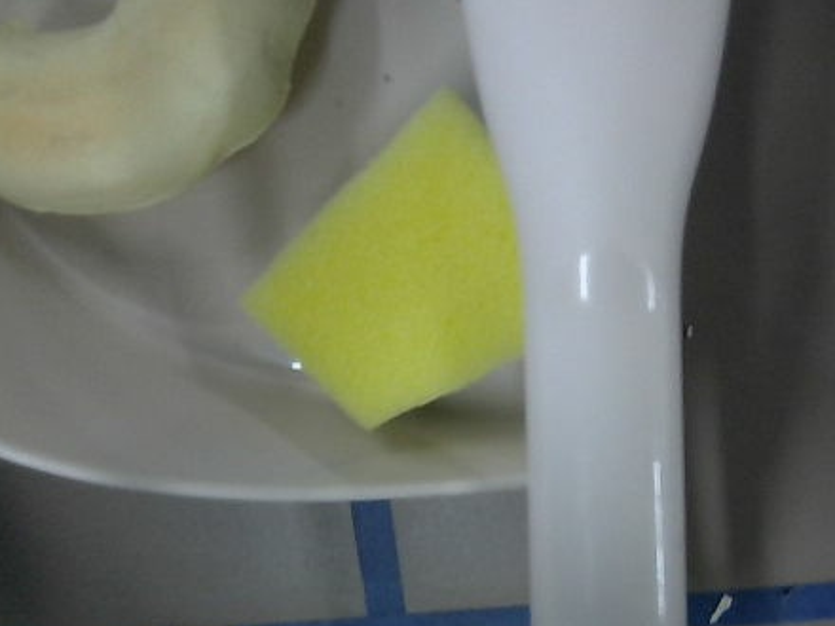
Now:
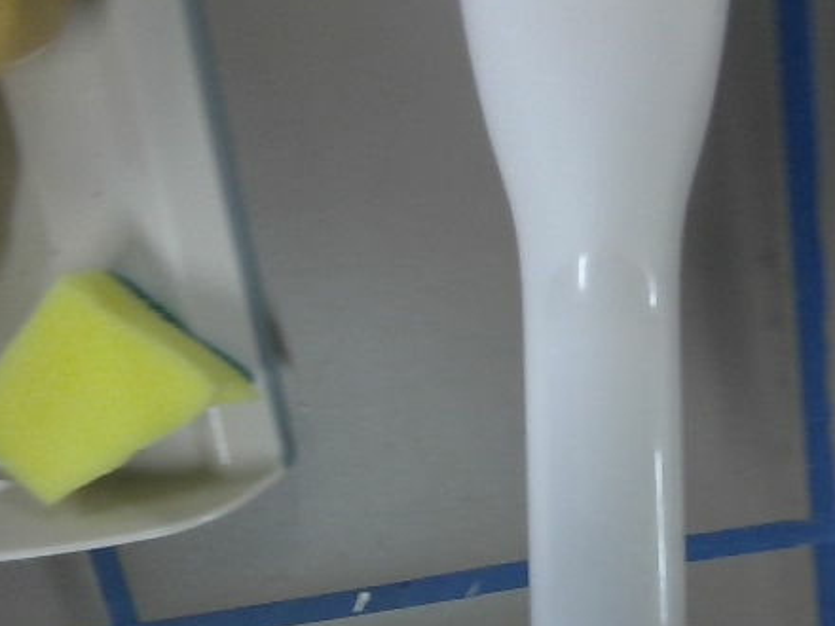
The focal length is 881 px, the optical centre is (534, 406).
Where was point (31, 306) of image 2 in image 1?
[350, 151]
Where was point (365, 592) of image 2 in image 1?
[729, 599]
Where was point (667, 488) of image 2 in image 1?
moved
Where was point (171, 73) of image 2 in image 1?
out of view
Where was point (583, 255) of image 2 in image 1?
moved
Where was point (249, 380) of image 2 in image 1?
hidden
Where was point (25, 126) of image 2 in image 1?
out of view
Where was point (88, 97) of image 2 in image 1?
out of view
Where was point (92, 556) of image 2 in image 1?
[361, 516]
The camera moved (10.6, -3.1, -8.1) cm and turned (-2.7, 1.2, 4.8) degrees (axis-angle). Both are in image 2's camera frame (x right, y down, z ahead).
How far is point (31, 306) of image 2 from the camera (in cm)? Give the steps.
In image 1: (350, 151)
Lens distortion: small
Corrected for the turn = (350, 151) rotated by (2.7, -1.2, -4.8) degrees = (305, 122)
Parallax in x = 305 − 31 = 274 px
Pixels from centre = 305 − 534 = -229 px
Depth = (focal length × move right − pixels from centre × move ahead) ÷ parallax = (881 × 10.6 − (-229) × (-8.1)) ÷ 274 = (9338.6 − 1854.9) ÷ 274 = 7483.7 ÷ 274 = 27.3 cm
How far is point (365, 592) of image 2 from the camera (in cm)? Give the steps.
In image 1: (729, 599)
Lens distortion: small
Corrected for the turn = (729, 599) rotated by (2.7, -1.2, -4.8) degrees = (722, 539)
Parallax in x = 722 − 365 = 357 px
Pixels from centre = 722 − 534 = 188 px
Depth = (focal length × move right − pixels from centre × move ahead) ÷ parallax = (881 × 10.6 − 188 × (-8.1)) ÷ 357 = (9338.6 − (-1522.8)) ÷ 357 = 10861.4 ÷ 357 = 30.4 cm
